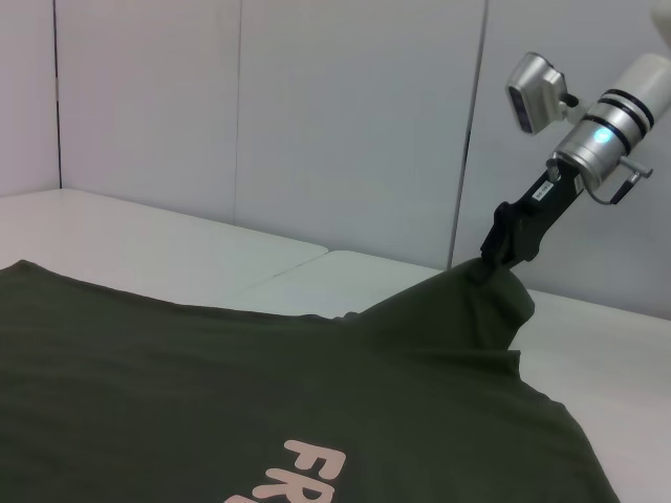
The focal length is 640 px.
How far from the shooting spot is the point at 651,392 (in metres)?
0.593

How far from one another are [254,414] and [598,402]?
0.301 meters

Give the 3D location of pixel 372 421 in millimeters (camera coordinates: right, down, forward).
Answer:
(34, 129, 495)

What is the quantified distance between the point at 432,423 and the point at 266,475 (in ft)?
0.470

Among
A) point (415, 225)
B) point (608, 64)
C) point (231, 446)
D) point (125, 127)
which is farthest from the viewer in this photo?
point (125, 127)

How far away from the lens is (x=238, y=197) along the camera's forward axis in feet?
3.360

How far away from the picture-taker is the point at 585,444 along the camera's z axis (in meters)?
0.478

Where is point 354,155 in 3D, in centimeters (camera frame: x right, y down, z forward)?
(3.8, -14.5, 92.2)

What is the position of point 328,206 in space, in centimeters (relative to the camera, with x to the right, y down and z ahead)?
(0.0, -7.3, 96.0)

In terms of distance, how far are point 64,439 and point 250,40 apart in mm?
674

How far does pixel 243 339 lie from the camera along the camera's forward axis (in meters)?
0.616

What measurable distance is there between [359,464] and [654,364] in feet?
1.242

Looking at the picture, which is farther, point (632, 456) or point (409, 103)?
point (409, 103)

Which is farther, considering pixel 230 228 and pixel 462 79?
pixel 230 228

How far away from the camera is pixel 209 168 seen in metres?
1.033

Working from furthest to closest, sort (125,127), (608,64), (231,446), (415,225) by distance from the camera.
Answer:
1. (125,127)
2. (415,225)
3. (608,64)
4. (231,446)

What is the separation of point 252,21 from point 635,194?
573 mm

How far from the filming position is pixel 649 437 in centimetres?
51.5

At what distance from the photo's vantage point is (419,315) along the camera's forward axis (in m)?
0.621

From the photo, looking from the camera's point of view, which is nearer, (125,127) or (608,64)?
(608,64)

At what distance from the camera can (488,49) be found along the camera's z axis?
0.808 m

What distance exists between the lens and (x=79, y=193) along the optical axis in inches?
45.02

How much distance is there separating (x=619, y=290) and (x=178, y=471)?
2.033 ft
